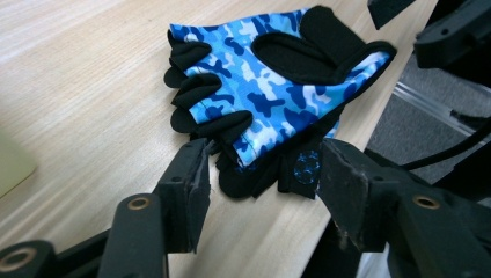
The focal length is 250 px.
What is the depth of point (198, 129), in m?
0.122
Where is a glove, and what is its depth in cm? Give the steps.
Pixel: (263, 79)
Edges: (173, 100), (373, 75)
Apparent size = √((373 − 173)² + (100 − 75)²) = 202 px
Actual size ≈ 10.4 cm
Depth = focal length × actual size ÷ apparent size = 250 × 10.4 ÷ 202 = 12.9 cm
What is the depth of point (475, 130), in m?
1.074
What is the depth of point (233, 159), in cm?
12.0
